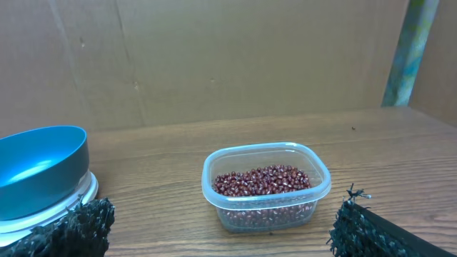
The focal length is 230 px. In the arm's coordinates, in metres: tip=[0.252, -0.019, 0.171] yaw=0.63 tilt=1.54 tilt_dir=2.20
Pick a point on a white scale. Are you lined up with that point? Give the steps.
White scale: at (15, 228)
Spot straight below the gripper: below the image
Error right in the image ≈ -0.275 m
Error up in the image ≈ 0.130 m
Image right, in the arm's axes = (cos(yaw), sin(yaw)) = (cos(0.63), sin(0.63)) = (0.808, 0.589)
Image up, in the arm's axes = (-sin(yaw), cos(yaw)) = (-0.589, 0.808)
Move = error right · image right + error up · image up = -0.275 · (0.808, 0.589) + 0.130 · (-0.589, 0.808) = (-0.299, -0.057) m
New position = tip + move = (0.252, -0.019) + (-0.299, -0.057) = (-0.047, -0.076) m
Distance to move = √((-0.299)² + (-0.057)²) = 0.304 m
Lined up (within 0.02 m)? 0.304 ≥ 0.02, so no
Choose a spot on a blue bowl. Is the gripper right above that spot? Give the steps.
Blue bowl: at (45, 152)
Spot straight below the gripper: below the image
Error right in the image ≈ -0.319 m
Error up in the image ≈ 0.260 m
Image right, in the arm's axes = (cos(yaw), sin(yaw)) = (cos(0.63), sin(0.63)) = (0.808, 0.589)
Image up, in the arm's axes = (-sin(yaw), cos(yaw)) = (-0.589, 0.808)
Move = error right · image right + error up · image up = -0.319 · (0.808, 0.589) + 0.260 · (-0.589, 0.808) = (-0.411, 0.022) m
New position = tip + move = (0.252, -0.019) + (-0.411, 0.022) = (-0.159, 0.003) m
Distance to move = √((-0.411)² + 0.022²) = 0.412 m
Lined up (within 0.02 m)? 0.412 ≥ 0.02, so no
